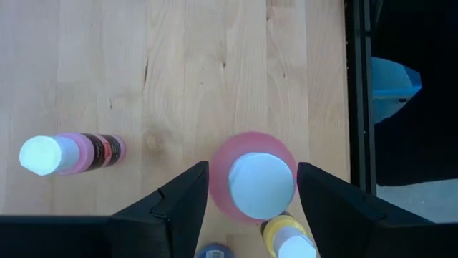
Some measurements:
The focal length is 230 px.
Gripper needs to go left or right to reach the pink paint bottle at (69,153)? Left
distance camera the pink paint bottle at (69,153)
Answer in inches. 6.4 inches
